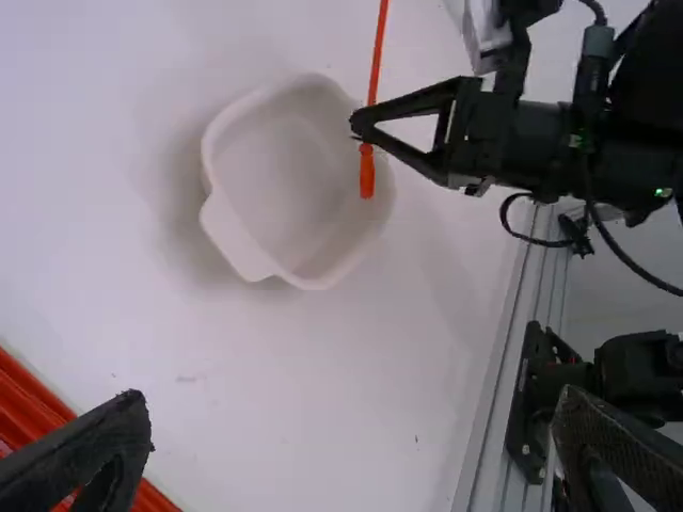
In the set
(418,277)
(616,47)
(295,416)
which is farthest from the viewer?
(418,277)

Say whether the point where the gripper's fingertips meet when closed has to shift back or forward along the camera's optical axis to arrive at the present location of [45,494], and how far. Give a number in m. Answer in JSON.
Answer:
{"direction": "back", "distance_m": 0.031}

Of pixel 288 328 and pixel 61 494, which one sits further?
pixel 288 328

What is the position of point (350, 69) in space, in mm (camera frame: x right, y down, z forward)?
(0, -221, 481)

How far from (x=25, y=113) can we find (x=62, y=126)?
17 mm

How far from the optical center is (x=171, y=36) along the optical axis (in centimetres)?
31.1

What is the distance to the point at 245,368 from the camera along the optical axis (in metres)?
0.283

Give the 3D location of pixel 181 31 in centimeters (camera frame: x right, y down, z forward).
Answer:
(-13.1, -17.7, 32.0)

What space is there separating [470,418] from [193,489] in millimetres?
325

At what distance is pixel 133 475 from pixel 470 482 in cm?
40.7

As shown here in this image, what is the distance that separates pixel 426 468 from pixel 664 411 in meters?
0.228

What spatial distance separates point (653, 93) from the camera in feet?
0.699

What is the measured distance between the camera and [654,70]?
20.8 centimetres

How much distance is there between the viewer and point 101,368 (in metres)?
0.221

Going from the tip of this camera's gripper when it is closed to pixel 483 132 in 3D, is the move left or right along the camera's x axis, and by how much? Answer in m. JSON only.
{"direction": "right", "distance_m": 0.079}

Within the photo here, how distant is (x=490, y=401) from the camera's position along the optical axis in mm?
483

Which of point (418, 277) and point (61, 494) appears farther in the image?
point (418, 277)

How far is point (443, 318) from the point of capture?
0.484 meters

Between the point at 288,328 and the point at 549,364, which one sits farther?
the point at 549,364

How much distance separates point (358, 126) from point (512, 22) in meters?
0.117

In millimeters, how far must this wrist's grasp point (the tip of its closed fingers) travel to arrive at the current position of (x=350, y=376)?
265

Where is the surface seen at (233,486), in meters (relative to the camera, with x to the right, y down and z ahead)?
(-0.072, 0.140, 0.255)

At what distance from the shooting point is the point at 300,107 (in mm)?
371

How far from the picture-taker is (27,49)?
23.7cm

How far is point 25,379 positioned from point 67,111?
15.4 cm

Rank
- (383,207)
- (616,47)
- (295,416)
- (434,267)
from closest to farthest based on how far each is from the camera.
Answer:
(616,47) → (295,416) → (383,207) → (434,267)

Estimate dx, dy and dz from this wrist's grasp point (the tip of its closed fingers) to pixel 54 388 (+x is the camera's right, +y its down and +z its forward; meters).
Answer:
(-0.147, 0.029, 0.109)
